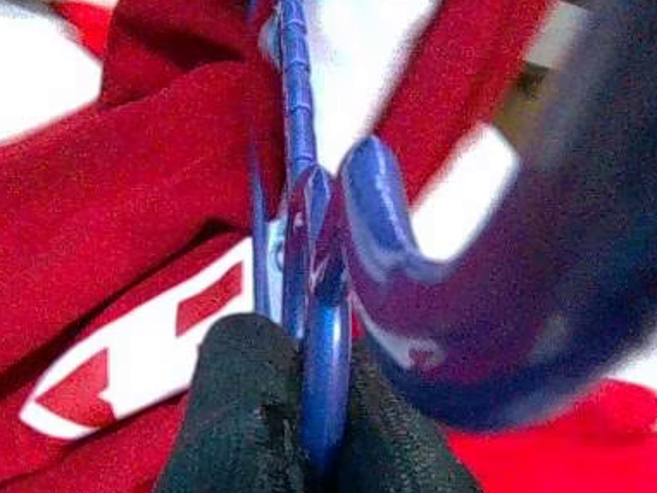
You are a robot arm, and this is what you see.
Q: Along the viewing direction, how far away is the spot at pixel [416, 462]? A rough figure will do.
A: 6 centimetres
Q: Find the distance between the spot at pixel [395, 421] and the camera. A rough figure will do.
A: 7 centimetres
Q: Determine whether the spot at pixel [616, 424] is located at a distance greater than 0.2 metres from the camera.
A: yep
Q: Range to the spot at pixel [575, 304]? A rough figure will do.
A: 6 centimetres
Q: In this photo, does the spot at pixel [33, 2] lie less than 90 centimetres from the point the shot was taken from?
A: yep
